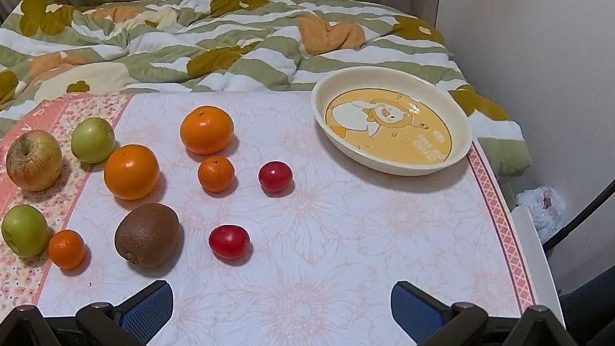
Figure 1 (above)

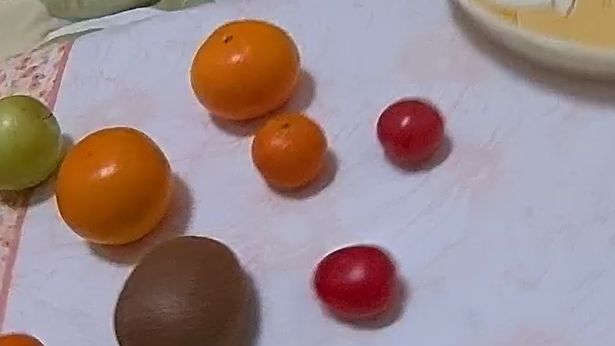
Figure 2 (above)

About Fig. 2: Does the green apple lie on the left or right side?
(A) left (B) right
A
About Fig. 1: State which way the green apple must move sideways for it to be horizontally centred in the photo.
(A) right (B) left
A
